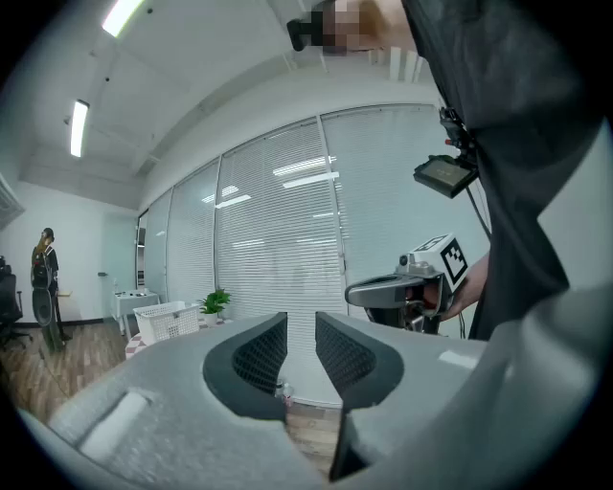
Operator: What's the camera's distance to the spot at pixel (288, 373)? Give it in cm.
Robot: 91.0 centimeters
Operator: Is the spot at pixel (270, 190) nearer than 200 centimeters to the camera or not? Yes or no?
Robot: yes
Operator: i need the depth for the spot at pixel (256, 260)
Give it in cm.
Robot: 108.9 centimeters
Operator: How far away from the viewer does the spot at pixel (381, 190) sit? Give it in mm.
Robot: 879 millimeters
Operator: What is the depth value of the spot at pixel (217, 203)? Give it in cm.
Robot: 129.7 centimeters
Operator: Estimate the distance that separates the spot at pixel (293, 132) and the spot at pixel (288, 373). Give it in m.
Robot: 2.065 meters
